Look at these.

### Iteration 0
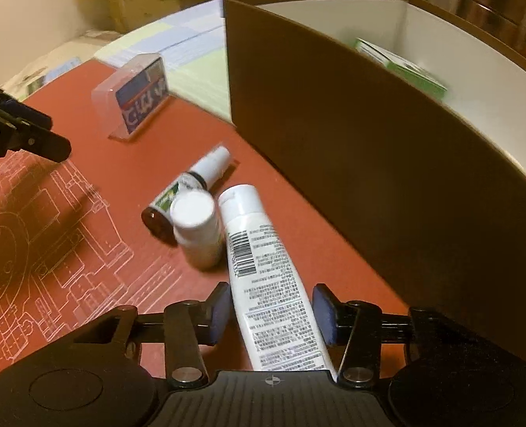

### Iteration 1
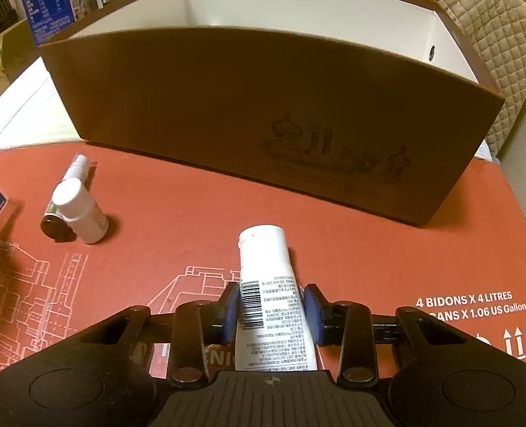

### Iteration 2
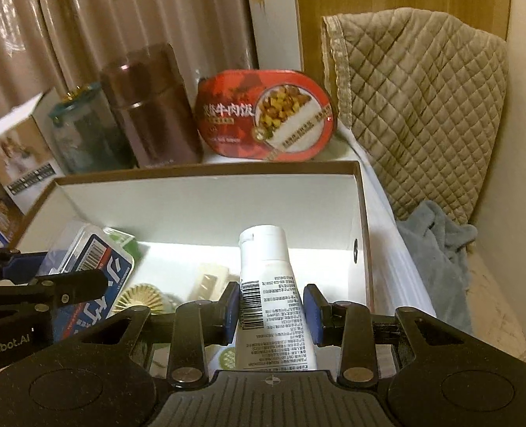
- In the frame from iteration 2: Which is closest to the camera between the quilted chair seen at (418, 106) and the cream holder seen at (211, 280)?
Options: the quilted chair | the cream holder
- the cream holder
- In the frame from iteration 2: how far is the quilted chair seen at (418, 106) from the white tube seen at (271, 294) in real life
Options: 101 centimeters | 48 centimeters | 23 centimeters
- 48 centimeters
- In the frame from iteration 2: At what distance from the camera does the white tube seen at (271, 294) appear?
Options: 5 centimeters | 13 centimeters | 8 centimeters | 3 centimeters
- 13 centimeters
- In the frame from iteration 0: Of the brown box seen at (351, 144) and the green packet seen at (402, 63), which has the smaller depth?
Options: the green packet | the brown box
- the brown box
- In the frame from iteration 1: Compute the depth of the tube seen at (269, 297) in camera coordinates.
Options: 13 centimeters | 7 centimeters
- 13 centimeters
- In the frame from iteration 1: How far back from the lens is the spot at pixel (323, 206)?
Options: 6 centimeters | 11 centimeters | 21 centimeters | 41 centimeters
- 21 centimeters
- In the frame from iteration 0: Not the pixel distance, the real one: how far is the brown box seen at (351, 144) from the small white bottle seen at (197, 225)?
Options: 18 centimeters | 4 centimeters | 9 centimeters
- 9 centimeters
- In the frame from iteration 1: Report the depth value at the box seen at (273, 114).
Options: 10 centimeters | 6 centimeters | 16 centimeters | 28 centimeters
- 16 centimeters
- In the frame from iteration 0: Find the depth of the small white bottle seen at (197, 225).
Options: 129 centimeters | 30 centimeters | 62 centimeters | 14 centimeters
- 14 centimeters
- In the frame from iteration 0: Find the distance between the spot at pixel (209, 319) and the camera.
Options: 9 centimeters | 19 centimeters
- 9 centimeters
